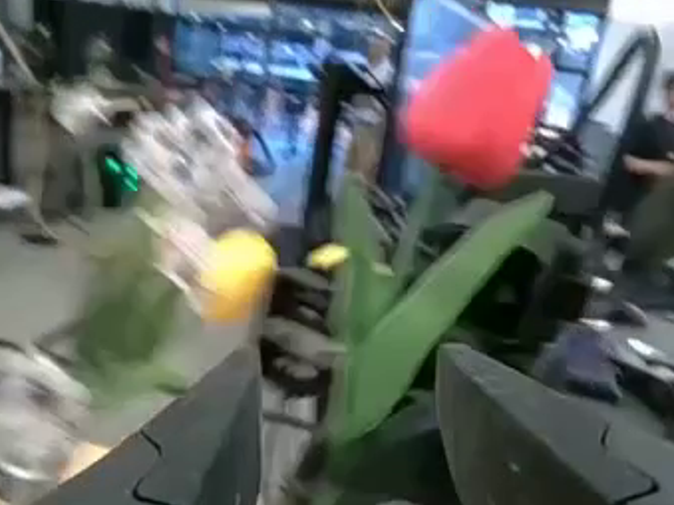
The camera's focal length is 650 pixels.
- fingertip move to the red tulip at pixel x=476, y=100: right 0.046 m; up 0.033 m; forward 0.099 m
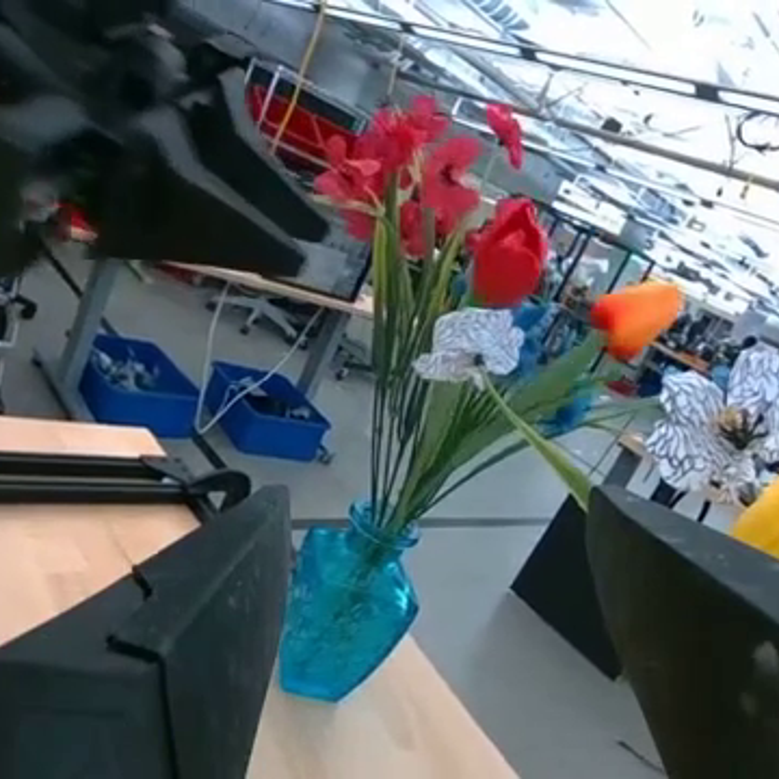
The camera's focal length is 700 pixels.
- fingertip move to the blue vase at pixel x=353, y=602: left 0.020 m; down 0.207 m; forward 0.251 m
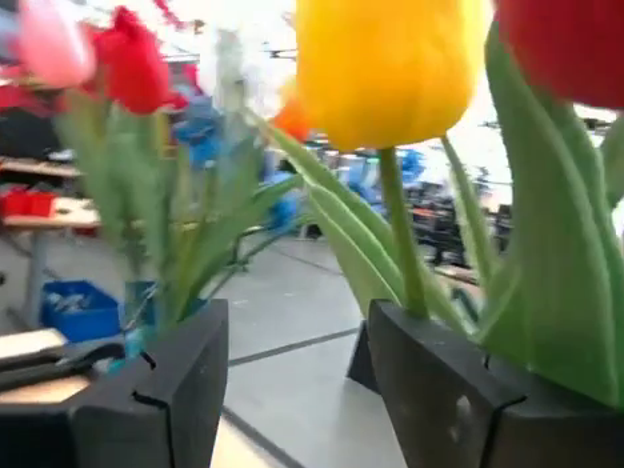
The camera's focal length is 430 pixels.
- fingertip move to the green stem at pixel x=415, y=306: right 0.027 m; up 0.006 m; back 0.006 m
